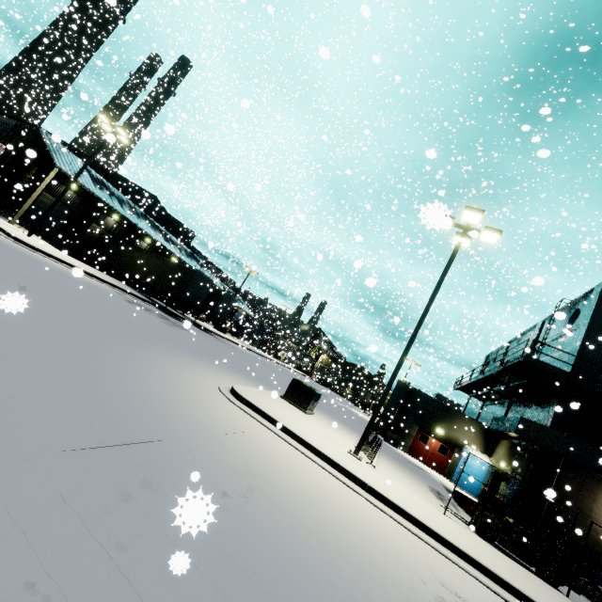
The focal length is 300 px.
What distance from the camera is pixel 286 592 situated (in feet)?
10.2

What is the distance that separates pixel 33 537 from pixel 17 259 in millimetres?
14269

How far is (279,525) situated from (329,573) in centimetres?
83

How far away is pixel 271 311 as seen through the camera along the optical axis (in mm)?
70875

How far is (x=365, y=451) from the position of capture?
11.5 m

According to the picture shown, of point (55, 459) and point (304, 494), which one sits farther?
point (304, 494)

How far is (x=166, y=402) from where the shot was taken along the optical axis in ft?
20.8

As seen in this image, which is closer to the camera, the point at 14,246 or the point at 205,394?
the point at 205,394

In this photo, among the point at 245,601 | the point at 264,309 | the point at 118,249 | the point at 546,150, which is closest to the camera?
the point at 245,601

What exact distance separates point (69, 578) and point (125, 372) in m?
5.07

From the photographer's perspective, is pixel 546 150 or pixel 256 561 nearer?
pixel 256 561

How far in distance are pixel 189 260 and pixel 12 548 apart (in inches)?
1575

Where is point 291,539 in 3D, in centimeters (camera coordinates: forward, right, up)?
(404, -13, -320)

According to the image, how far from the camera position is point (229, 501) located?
409cm

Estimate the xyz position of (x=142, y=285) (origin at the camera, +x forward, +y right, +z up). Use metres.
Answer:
(35.62, -18.76, 1.84)

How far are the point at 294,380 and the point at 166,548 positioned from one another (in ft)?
38.1

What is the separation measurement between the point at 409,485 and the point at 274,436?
7132mm

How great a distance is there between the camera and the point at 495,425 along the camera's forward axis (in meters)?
20.4

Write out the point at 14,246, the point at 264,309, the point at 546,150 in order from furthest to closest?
the point at 264,309
the point at 14,246
the point at 546,150

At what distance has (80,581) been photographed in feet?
6.91

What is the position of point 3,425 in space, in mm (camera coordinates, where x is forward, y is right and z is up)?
(3125, -3091, -1294)

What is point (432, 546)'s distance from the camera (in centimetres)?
685

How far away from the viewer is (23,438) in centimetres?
311
